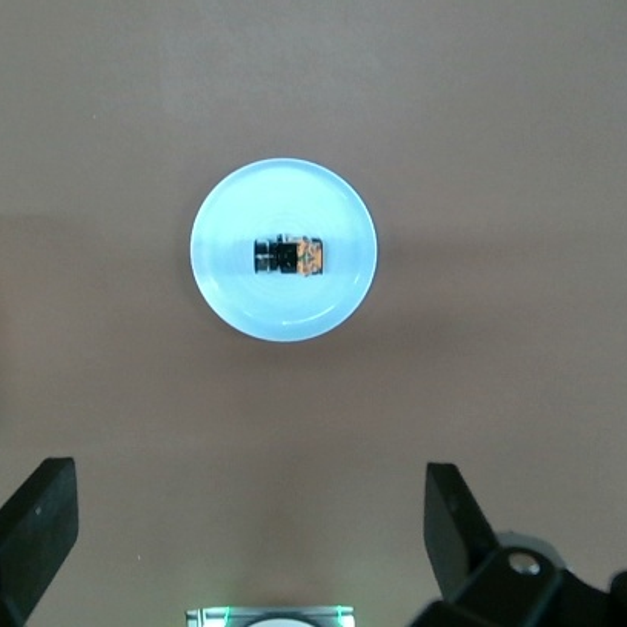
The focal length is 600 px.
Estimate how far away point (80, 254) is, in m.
0.610
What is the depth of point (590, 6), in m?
0.556
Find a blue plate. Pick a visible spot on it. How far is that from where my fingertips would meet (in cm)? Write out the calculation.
Where the fingertips would meet: pixel (256, 477), depth ≈ 16.4 cm
Blue plate: pixel (272, 197), depth ≈ 59.5 cm
Ahead = object depth - fingertip depth = 59.5 - 16.4 = 43.1 cm
Right of the fingertips ≈ -1.2 cm
Down from the fingertips ≈ -12.3 cm
Distance = √(ahead² + right² + down²) = √(43.1² + (-1.2)² + (-12.3)²) = 44.8 cm
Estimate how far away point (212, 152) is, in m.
0.588
